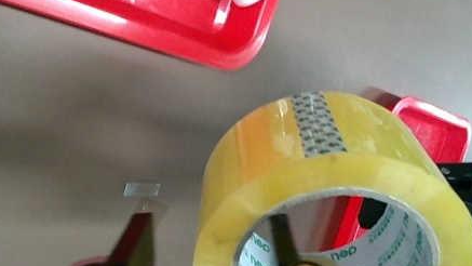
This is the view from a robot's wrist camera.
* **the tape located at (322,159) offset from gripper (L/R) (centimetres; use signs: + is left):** -4.0
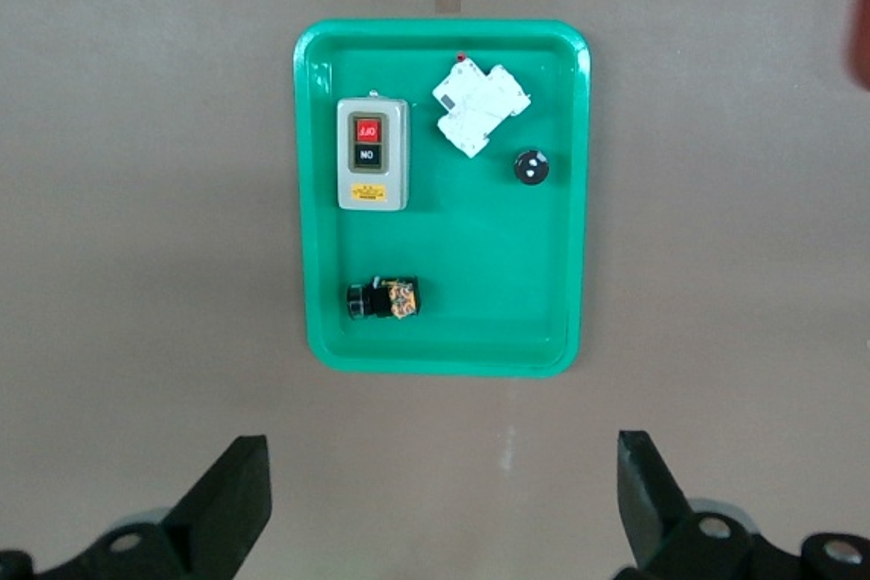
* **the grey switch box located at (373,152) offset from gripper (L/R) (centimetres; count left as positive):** 8.6
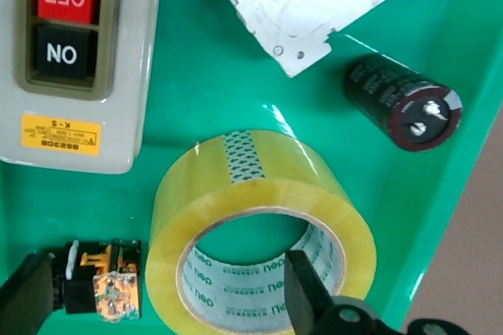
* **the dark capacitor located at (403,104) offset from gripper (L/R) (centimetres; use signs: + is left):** -9.3
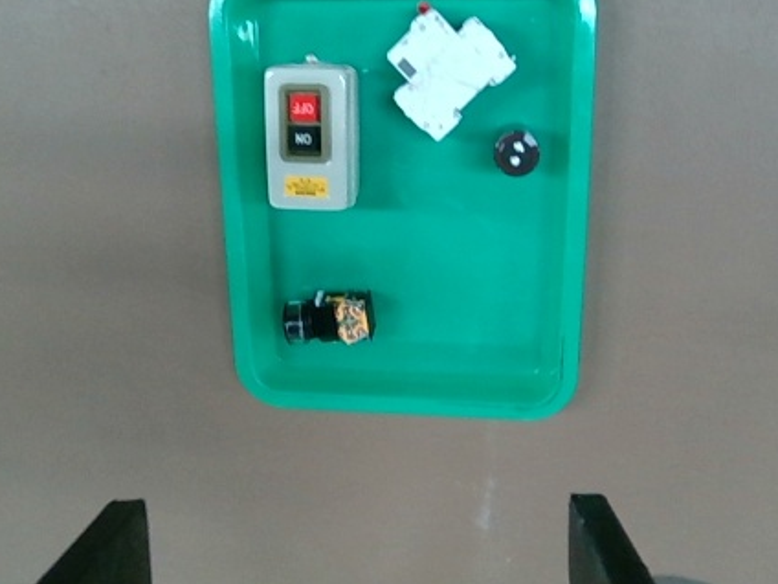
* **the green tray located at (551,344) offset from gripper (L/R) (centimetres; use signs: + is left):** -11.9
